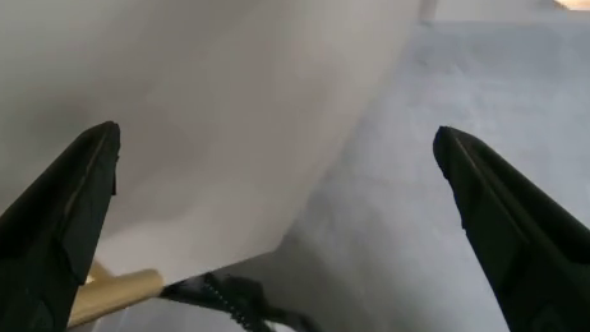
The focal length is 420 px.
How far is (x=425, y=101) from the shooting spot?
0.72 m

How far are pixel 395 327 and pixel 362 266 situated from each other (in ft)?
0.36

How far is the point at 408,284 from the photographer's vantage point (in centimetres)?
69.1

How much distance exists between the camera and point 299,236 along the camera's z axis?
0.73m

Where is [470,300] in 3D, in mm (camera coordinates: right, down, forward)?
(263, 204, 677)

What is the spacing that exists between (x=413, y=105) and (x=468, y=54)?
0.12 metres

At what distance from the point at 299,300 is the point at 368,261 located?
0.439 feet

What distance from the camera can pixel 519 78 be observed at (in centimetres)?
71.0

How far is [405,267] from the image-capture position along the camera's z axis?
2.268ft

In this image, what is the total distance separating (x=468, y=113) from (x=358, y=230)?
10.30 inches

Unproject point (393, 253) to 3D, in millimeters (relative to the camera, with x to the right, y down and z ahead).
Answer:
(155, 139, 696)

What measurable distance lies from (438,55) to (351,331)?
48.5 cm

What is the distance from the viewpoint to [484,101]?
0.71m

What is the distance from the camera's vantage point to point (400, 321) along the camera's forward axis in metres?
0.70

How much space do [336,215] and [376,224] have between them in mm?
65

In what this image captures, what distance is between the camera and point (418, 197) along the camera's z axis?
700mm

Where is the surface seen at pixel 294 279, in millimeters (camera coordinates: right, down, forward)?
(-4, 192, 724)

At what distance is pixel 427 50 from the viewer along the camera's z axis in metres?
0.74
